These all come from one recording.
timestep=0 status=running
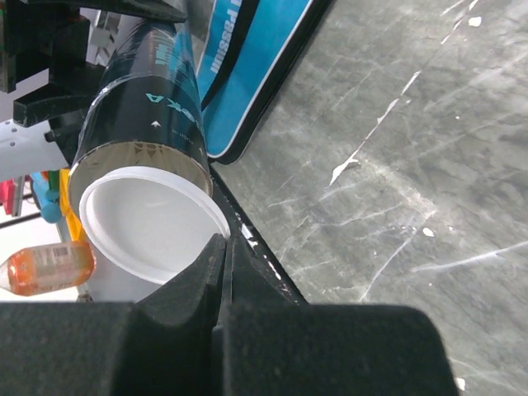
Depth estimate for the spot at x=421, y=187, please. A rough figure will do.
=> 27 centimetres
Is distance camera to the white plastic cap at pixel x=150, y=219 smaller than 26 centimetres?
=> Yes
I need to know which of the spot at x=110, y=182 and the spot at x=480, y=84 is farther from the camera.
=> The spot at x=480, y=84
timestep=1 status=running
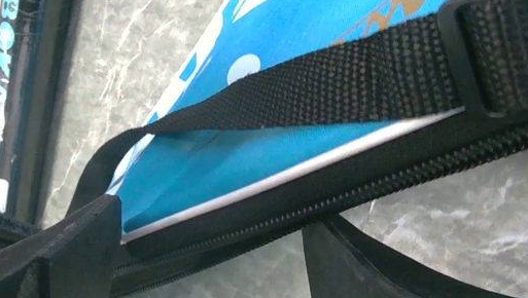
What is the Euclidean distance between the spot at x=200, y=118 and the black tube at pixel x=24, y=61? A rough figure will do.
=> 37 centimetres
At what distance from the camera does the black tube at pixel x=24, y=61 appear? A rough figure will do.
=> 44 centimetres
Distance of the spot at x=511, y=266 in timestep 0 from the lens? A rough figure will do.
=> 23 centimetres
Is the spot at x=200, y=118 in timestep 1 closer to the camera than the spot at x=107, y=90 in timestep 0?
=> Yes
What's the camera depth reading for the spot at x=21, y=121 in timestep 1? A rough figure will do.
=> 46 centimetres
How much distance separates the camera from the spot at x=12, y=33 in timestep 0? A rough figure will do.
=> 22 centimetres
